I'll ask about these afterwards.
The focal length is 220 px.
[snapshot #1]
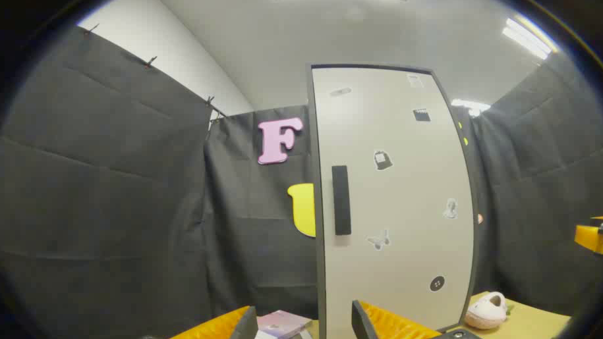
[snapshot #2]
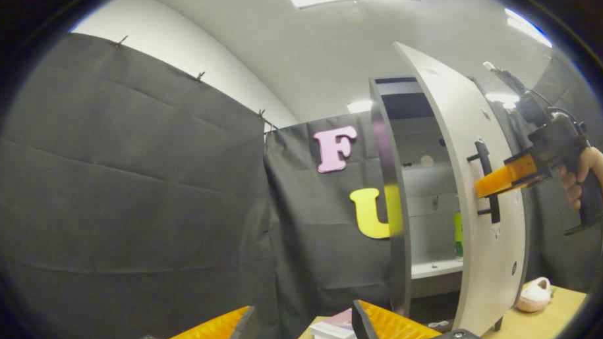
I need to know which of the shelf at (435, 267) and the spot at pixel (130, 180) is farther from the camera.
spot at pixel (130, 180)
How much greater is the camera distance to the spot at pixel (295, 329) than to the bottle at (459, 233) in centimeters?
43.3
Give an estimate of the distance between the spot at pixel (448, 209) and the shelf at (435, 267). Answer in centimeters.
34.7
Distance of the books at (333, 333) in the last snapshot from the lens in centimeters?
46.3
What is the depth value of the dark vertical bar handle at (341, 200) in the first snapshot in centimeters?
42.4
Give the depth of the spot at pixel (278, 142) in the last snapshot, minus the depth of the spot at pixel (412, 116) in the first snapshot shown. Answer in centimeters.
105.9
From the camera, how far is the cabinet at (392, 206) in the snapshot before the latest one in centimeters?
41.4
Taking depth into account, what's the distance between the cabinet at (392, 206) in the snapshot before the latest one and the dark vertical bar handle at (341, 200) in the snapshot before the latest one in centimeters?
11.3
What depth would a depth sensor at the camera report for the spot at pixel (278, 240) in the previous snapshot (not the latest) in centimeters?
100.2
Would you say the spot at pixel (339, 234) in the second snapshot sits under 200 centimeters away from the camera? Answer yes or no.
Yes
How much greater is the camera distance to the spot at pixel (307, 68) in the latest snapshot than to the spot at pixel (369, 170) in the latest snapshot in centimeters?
132.1
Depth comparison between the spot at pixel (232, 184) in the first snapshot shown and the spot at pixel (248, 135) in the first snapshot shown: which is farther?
spot at pixel (248, 135) in the first snapshot shown
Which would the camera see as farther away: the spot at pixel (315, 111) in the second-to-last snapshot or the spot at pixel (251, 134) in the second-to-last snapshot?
spot at pixel (251, 134) in the second-to-last snapshot
